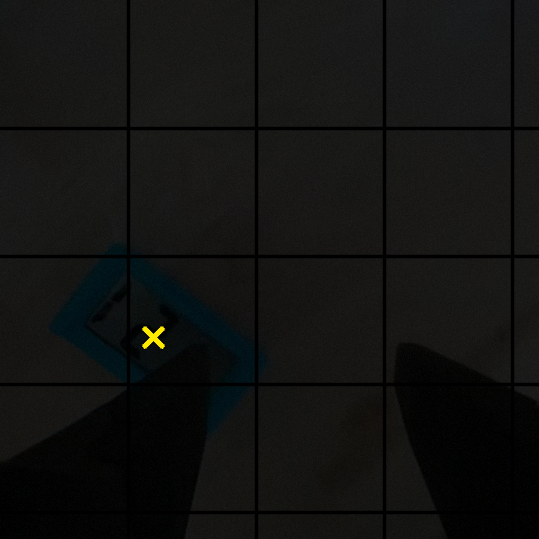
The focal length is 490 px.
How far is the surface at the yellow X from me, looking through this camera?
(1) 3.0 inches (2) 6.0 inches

2

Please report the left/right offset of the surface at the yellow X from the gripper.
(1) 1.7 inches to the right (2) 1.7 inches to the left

2

